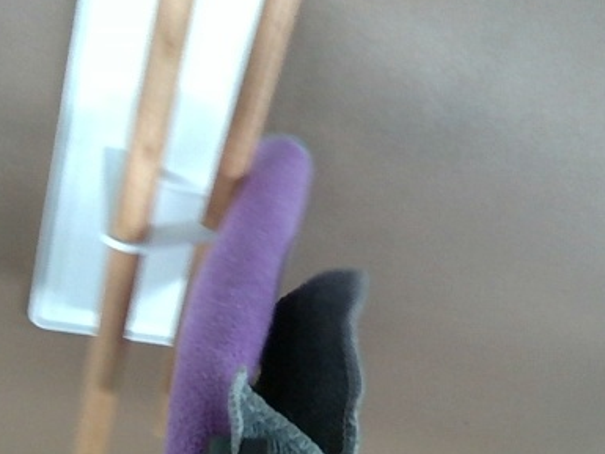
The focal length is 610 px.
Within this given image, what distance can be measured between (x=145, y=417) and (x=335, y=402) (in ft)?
0.782

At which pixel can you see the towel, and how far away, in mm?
(238, 296), 252 mm

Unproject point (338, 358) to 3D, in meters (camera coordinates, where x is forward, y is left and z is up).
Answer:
(0.259, -0.015, -0.057)

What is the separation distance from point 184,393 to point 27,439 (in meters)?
0.273

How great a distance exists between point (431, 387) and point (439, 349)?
0.037m

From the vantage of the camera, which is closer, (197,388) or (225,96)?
(197,388)

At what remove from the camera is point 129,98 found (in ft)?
1.126

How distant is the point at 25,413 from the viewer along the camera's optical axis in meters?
0.406

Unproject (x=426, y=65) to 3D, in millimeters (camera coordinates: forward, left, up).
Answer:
(390, -77, 100)

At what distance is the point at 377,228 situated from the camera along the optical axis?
426 mm

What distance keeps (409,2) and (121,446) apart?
36.3 cm

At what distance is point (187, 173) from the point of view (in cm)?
36.9

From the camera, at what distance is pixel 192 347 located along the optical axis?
0.221 meters

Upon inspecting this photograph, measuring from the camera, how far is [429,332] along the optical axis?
1.558 ft

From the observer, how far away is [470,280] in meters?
0.465

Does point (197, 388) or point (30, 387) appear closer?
point (197, 388)

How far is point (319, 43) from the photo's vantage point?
367 mm
